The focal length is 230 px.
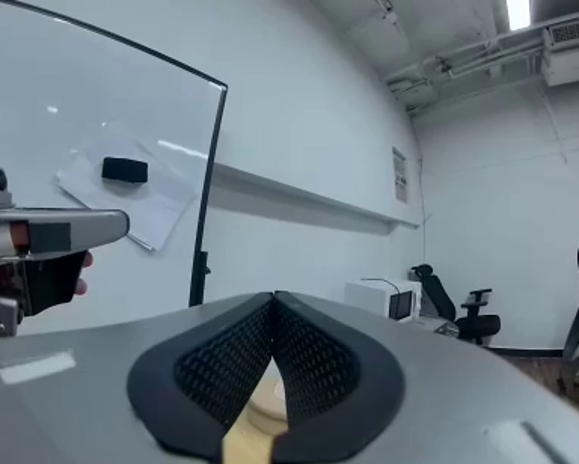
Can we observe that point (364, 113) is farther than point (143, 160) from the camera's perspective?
Yes

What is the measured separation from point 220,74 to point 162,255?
787mm

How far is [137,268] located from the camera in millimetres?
525

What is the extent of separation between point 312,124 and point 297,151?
24.7cm

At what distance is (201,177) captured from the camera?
2.091 ft

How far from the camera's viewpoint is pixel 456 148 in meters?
2.31

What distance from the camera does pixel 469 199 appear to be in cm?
223.4

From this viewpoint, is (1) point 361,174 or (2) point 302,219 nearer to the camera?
(2) point 302,219

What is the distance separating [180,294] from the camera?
612mm

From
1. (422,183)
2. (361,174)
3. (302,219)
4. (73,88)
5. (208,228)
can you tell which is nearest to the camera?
(73,88)

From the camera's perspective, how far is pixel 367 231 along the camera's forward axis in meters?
1.93

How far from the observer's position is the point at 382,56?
72.37 inches

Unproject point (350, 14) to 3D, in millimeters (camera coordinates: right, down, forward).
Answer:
(573, -1860, 1415)

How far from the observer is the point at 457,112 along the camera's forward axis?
224.5 cm

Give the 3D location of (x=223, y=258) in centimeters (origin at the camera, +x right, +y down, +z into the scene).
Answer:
(-29.7, 12.5, 103.0)

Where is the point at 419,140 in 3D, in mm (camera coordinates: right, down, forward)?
(1738, -1138, 2631)

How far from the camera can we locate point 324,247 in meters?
1.53

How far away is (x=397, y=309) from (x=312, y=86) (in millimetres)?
1444

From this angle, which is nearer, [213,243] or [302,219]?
[213,243]

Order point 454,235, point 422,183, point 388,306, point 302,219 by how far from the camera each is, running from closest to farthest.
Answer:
point 388,306 < point 302,219 < point 454,235 < point 422,183

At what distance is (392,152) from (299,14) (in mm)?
1509

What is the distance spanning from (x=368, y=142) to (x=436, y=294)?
5.787 ft

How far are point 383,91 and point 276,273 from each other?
2.22 metres
